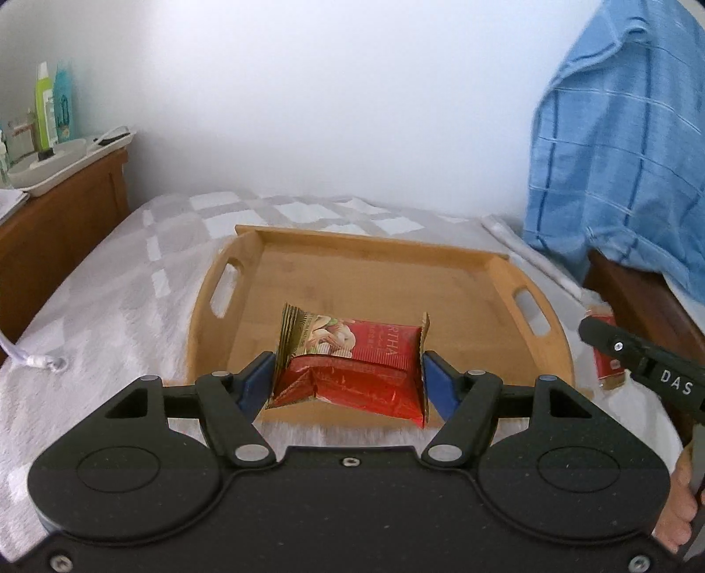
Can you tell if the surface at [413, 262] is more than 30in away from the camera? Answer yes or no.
No.
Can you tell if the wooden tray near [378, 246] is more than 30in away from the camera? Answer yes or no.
No.
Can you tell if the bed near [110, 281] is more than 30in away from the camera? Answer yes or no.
No.
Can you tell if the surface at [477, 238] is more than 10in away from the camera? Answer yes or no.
Yes.
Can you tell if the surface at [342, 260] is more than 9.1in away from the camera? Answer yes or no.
Yes.
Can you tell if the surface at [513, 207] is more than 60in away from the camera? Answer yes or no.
No.
